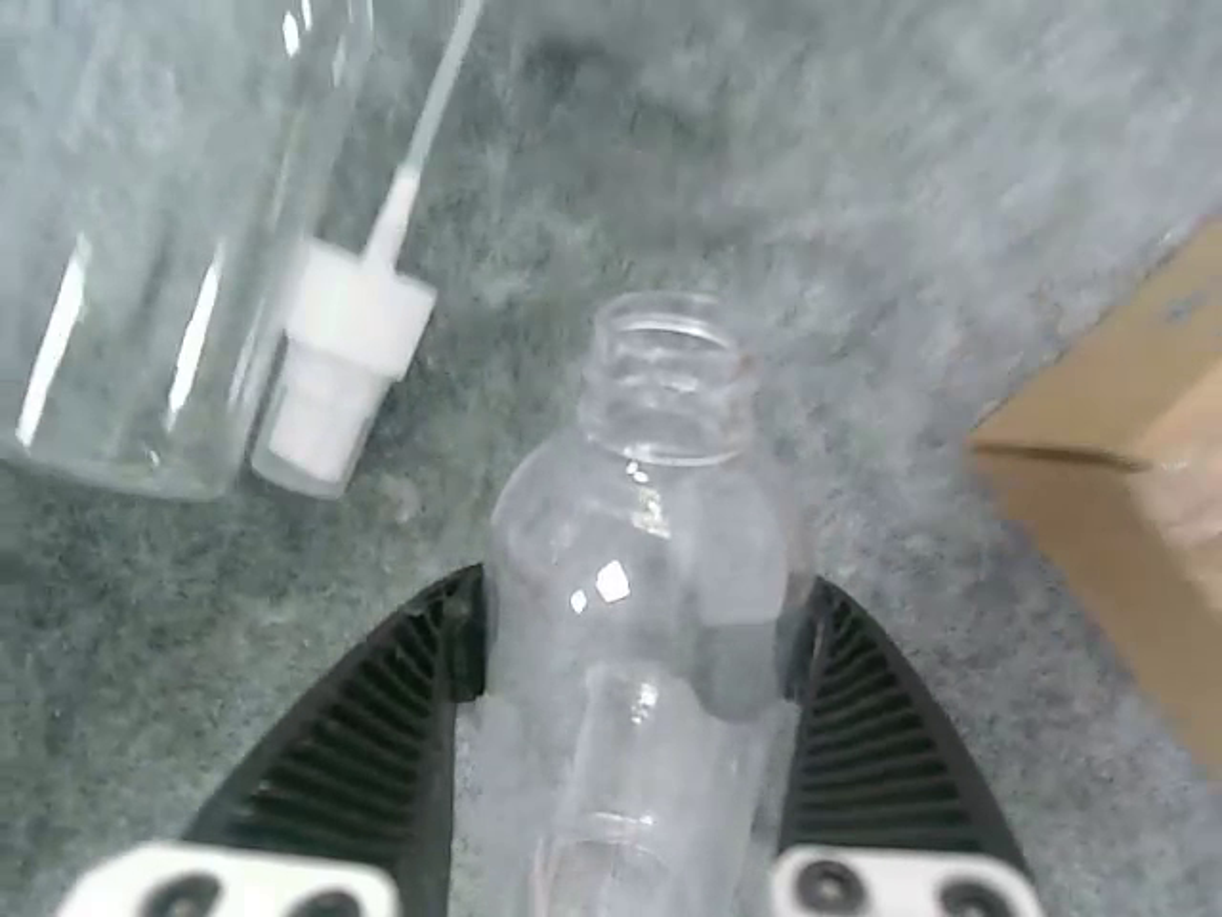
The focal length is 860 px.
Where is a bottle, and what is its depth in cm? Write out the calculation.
Location: (638, 564)
Opposite edges: (491, 604), (785, 604)
Size in pixels = 785 - 491 = 294 px
True size ≈ 4.4 cm
Depth = focal length · true size / size in pixels = 860 · 4.4 / 294 = 12.9 cm
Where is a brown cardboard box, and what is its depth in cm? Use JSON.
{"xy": [1083, 453], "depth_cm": 13.8}
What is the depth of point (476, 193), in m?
0.163
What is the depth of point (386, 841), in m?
0.084
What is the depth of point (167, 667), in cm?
16.4
